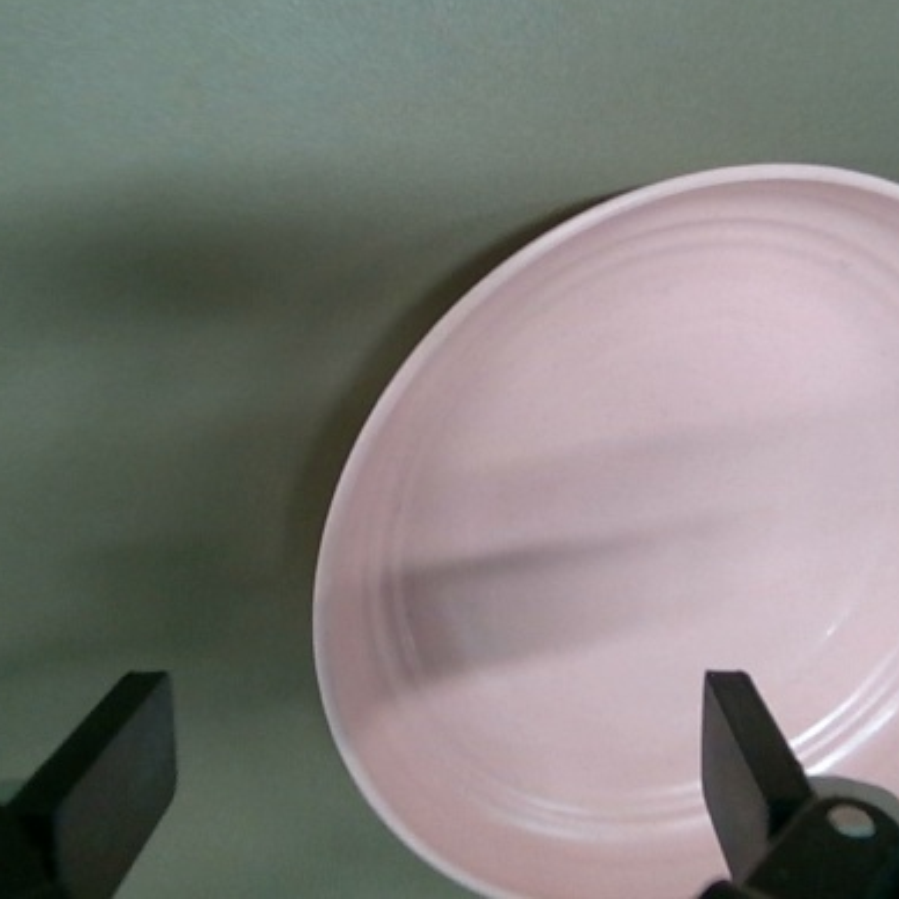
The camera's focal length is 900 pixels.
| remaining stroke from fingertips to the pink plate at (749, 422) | 7 cm |
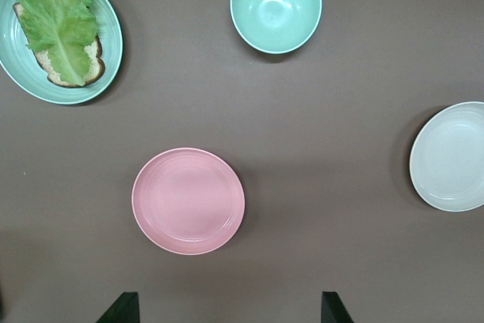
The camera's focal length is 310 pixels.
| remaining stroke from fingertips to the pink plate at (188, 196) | 40 cm |
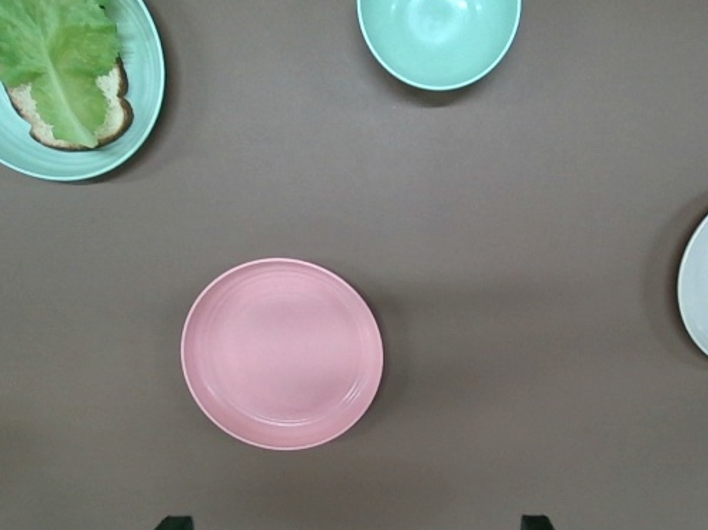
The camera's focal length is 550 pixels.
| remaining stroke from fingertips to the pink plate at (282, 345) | 40 cm |
